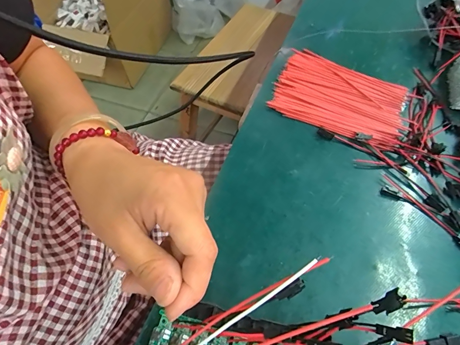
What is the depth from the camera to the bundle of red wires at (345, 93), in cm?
37.3
